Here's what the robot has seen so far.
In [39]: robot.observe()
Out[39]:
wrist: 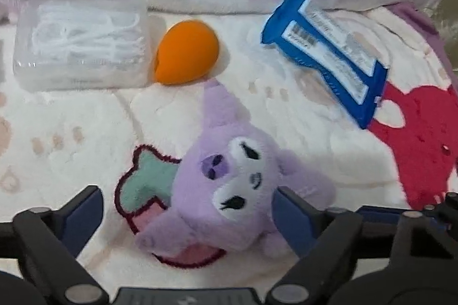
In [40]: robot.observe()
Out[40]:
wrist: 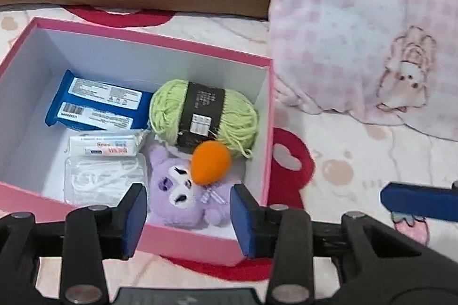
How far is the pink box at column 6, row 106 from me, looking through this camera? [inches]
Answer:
14.2
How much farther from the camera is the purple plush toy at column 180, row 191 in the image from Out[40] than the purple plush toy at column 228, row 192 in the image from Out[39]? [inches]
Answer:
6.7
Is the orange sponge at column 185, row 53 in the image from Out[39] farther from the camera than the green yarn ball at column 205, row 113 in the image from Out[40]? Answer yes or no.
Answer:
no
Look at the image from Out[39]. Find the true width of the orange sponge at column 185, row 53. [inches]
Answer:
1.8
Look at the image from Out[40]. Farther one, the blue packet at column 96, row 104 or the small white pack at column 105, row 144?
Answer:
blue packet
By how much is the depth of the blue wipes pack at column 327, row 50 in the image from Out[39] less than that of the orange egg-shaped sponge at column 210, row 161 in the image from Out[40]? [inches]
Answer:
2.9
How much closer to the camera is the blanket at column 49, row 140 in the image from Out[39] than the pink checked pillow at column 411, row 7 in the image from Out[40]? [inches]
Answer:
7.4
